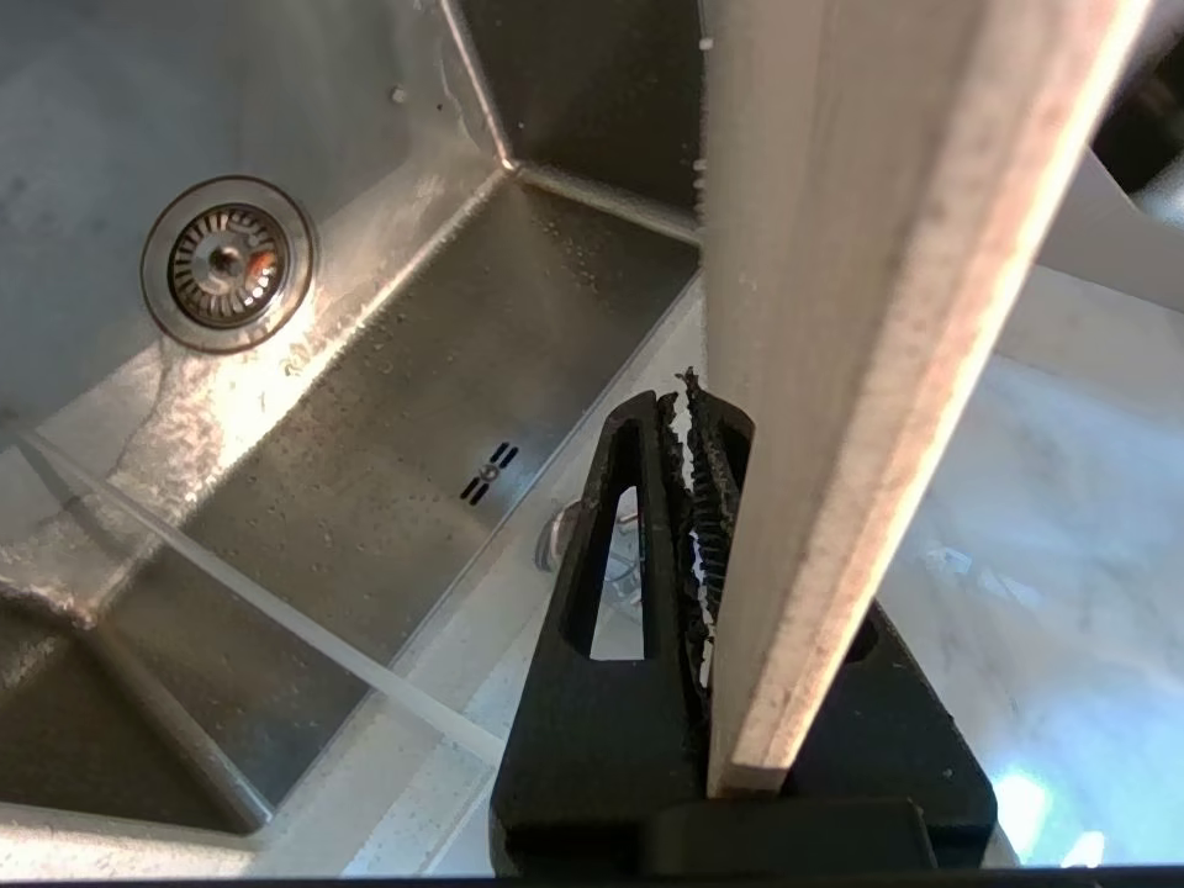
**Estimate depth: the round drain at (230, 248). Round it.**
Roughly 50 cm.

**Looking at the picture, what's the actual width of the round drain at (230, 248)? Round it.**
Roughly 11 cm.

